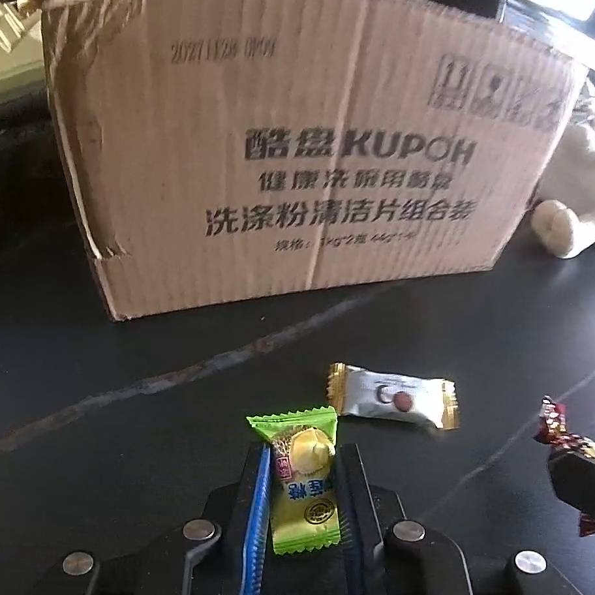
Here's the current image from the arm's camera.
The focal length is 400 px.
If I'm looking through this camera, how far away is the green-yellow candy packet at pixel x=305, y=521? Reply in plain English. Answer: I'd estimate 12 centimetres.
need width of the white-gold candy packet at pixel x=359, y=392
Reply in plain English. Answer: It measures about 2 centimetres.
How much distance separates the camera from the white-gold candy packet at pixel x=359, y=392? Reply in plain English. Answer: About 17 centimetres.
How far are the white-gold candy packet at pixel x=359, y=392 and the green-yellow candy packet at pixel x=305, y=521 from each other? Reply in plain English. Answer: About 7 centimetres, straight-line.
